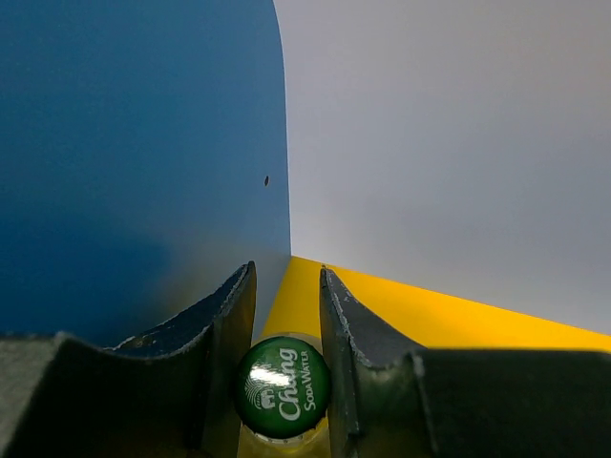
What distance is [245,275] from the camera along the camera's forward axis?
13.1 cm

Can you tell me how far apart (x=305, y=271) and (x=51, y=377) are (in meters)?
0.285

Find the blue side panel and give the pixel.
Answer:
(143, 162)

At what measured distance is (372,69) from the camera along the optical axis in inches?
10.55

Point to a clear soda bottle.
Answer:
[283, 385]

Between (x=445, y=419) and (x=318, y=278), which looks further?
(x=318, y=278)

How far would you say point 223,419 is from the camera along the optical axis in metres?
0.083

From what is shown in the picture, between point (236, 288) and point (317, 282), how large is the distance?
0.198 metres

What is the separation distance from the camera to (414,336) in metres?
0.283

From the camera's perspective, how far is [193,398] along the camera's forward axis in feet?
0.196

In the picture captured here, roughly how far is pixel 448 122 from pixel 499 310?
0.154 m

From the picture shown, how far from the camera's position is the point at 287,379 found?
3.42 inches

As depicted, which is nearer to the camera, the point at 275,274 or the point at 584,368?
the point at 584,368

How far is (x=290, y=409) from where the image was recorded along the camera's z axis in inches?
3.25

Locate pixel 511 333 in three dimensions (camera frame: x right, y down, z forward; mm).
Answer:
(159, 78, 285)

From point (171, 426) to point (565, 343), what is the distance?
1.036 ft

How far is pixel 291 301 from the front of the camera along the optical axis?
29.9 centimetres

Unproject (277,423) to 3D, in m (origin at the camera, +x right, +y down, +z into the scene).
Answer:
(-0.006, 0.042, 0.082)

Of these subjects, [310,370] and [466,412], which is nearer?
[466,412]
